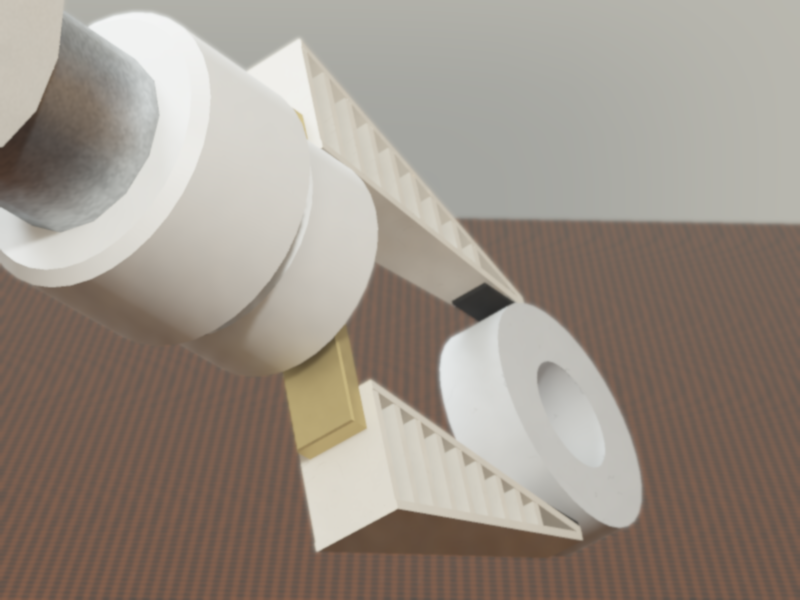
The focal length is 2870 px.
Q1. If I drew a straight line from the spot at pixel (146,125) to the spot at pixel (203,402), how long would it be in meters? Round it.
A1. 3.0

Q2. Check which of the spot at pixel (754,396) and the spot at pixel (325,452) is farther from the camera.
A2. spot at pixel (754,396)

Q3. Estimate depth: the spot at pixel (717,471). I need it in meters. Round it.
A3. 3.4

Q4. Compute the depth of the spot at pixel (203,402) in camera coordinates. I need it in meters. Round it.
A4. 3.6

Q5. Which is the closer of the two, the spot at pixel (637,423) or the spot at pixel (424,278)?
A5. spot at pixel (424,278)

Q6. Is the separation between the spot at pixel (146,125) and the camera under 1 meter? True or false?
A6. True.

